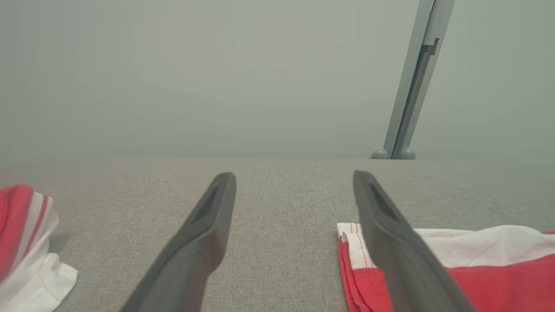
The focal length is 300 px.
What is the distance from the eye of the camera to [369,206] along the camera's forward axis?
0.086m

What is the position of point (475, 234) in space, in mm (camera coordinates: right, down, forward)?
(177, 71, 248)

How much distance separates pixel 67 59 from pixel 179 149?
268mm

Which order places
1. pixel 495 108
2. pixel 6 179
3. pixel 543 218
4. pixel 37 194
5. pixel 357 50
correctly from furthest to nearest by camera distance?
pixel 495 108 → pixel 357 50 → pixel 6 179 → pixel 543 218 → pixel 37 194

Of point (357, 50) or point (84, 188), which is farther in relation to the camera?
point (357, 50)

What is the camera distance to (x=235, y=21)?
0.568m

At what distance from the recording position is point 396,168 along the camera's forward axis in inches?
15.40

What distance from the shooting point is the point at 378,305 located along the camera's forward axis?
0.190 metres

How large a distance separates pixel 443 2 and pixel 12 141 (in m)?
0.948

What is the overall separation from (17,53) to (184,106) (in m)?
0.312

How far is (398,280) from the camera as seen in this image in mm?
67

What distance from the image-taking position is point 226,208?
0.302ft

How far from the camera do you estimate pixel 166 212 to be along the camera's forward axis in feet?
0.956

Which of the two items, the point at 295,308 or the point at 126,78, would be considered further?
the point at 126,78

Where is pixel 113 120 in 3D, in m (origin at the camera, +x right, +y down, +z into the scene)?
(-0.344, -0.074, 0.647)

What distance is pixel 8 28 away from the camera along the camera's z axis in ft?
1.803

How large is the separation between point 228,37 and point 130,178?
0.351m

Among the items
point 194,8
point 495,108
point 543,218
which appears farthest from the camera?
point 495,108

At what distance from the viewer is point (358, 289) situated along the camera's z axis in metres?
0.203

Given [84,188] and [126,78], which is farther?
[126,78]

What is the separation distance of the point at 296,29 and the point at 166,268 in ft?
1.916

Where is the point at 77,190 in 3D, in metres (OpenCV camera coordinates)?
(-0.215, 0.037, 0.330)

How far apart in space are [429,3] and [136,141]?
68.2 cm
